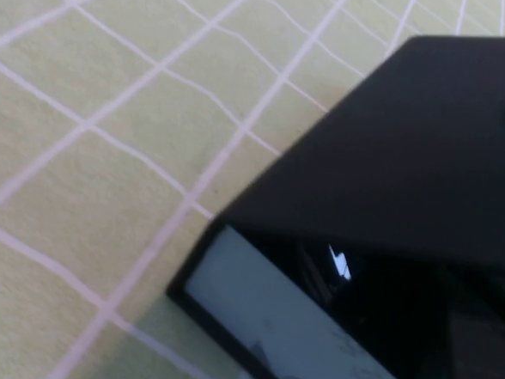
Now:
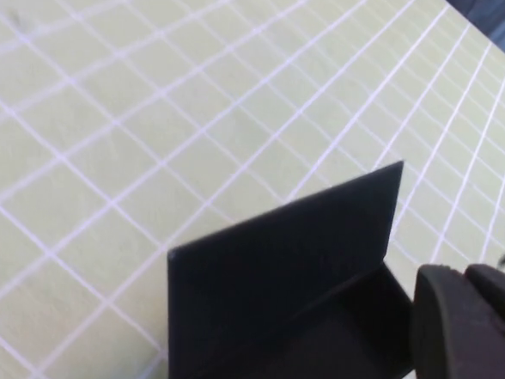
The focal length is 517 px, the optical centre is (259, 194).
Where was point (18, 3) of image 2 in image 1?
out of view
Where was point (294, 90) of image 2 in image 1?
out of view
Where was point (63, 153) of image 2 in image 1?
out of view
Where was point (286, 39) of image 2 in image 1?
out of view
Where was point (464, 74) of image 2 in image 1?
out of view
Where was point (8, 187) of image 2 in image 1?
out of view
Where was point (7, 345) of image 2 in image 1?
out of view
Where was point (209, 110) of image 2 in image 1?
out of view
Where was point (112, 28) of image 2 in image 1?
out of view
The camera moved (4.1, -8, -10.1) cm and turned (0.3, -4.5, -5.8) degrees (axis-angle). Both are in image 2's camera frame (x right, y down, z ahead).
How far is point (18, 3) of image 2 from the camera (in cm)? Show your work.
In image 1: out of view, so can't triangulate
Depth by eye ≈ 36.7 cm
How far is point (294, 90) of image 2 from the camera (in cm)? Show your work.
In image 1: out of view, so can't triangulate
Depth by eye ≈ 44.8 cm
